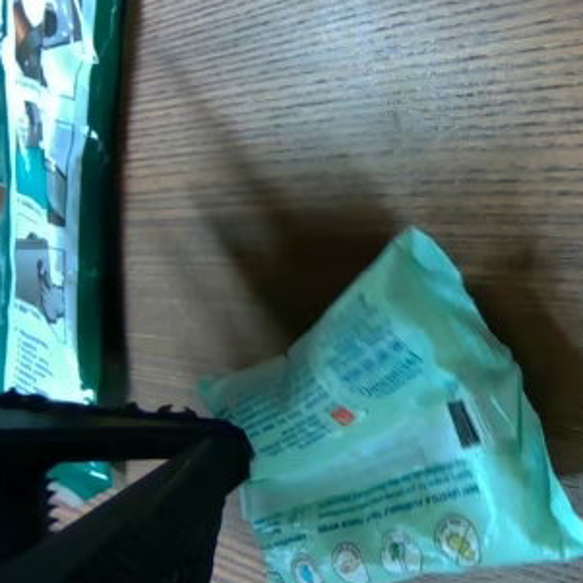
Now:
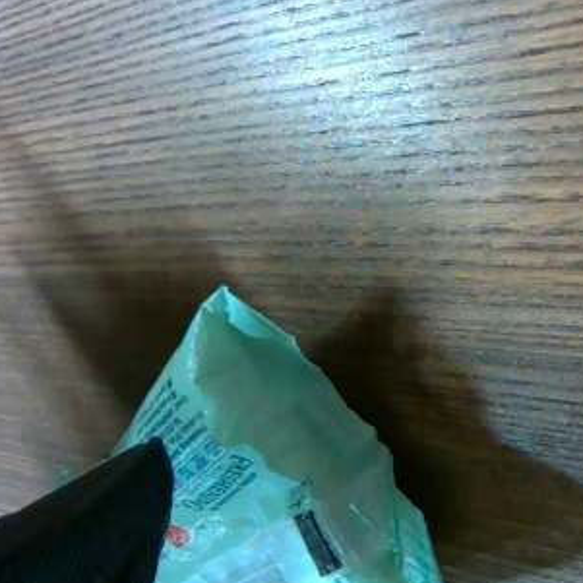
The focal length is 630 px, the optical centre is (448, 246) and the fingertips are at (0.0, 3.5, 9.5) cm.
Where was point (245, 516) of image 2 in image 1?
[402, 403]
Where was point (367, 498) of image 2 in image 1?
[502, 397]
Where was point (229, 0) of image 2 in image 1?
out of view
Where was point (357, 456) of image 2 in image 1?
[497, 365]
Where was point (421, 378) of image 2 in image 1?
[537, 286]
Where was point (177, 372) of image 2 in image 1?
[368, 289]
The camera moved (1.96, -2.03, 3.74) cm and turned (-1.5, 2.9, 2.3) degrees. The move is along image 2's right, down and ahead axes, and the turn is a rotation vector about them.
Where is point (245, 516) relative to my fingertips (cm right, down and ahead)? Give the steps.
In image 1: (402, 403)
Lens distortion: small
Without the rotation = (402, 403) rotated by (1.5, -2.9, -2.3) degrees = (376, 389)
Disparity in x = 376 - 245 = 131 px
Pixels from centre = 376 - 448 = -72 px
Depth = (focal length * move right - pixels from centre * move ahead) / disparity = (630 * 1.96 - (-72) * 3.74) / 131 = (1234.8 - (-269.28)) / 131 = 1504.08 / 131 = 11.5 cm
Right of the camera = (x - centre x) * depth / focal length = (245 - 448) * 11.5 / 630 = -3.7 cm
Down from the camera = (y - centre y) * depth / focal length = (516 - 246) * 11.5 / 630 = 4.9 cm
From the fingertips = (right, down, depth) - fingertips = (-3.7, 4.9, 11.5) - (0.0, 3.5, 9.5) = (-3.7, 1.4, 2.0) cm
Between the fingers? no
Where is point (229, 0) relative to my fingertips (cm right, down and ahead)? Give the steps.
In image 1: out of view, so can't triangulate
Depth ≈ 12.2 cm
Right of the camera = (x - centre x) * depth / focal length = (229 - 448) * 12.2 / 630 = -4.2 cm
Down from the camera = (y - centre y) * depth / focal length = (0 - 246) * 12.2 / 630 = -4.8 cm
From the fingertips = (right, down, depth) - fingertips = (-4.2, -4.8, 12.2) - (0.0, 3.5, 9.5) = (-4.2, -8.3, 2.7) cm
Between the fingers? no
